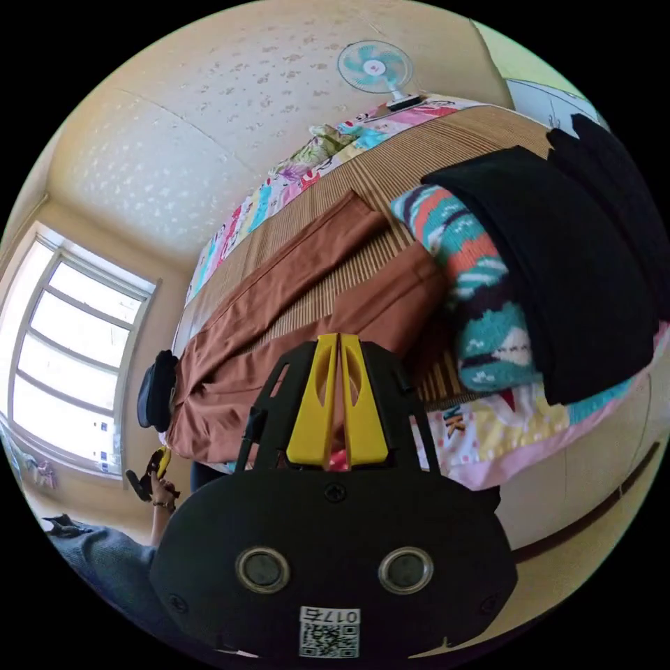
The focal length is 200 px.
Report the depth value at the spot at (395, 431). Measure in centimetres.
6.6 centimeters
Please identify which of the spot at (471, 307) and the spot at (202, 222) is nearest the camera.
the spot at (471, 307)
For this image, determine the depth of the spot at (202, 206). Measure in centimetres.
131.7 centimeters
